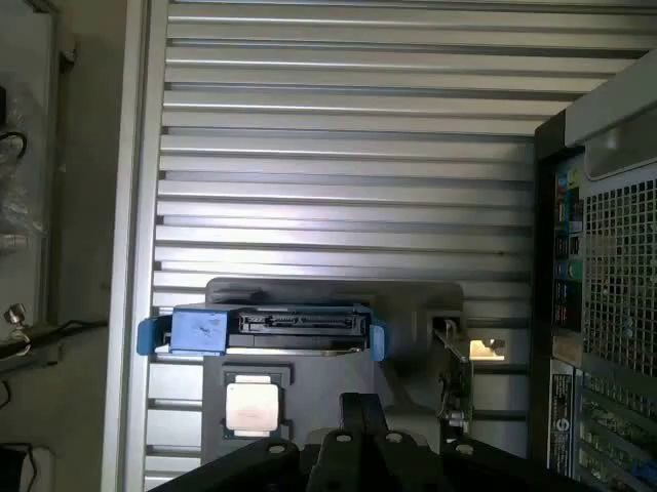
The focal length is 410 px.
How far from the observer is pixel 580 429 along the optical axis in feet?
1.025

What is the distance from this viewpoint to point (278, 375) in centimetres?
32.7

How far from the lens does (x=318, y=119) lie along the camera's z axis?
354 mm

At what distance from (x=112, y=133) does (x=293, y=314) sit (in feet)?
4.170

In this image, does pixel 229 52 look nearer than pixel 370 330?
No

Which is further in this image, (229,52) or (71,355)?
(71,355)

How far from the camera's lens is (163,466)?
0.343 metres

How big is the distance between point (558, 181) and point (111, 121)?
4.217ft

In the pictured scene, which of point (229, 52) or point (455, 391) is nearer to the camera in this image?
point (455, 391)

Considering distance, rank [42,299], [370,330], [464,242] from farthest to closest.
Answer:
[42,299] > [464,242] > [370,330]

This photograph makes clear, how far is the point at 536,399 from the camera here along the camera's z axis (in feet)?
1.066

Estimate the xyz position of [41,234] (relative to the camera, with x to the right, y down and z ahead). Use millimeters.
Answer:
(-774, -45, 1083)

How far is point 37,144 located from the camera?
3.551ft

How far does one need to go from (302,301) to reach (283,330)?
14.8 cm

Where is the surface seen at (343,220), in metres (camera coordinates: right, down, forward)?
(0.014, -0.026, 0.351)

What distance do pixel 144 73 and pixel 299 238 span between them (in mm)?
210

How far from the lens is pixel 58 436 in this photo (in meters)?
1.182

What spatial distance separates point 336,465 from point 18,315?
1.286 m

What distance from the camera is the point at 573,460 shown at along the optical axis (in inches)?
12.49

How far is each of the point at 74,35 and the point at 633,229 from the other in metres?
1.538

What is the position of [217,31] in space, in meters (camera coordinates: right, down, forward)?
(-0.100, -0.199, 0.362)

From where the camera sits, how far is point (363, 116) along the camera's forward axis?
354 mm

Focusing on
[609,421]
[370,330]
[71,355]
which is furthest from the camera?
[71,355]
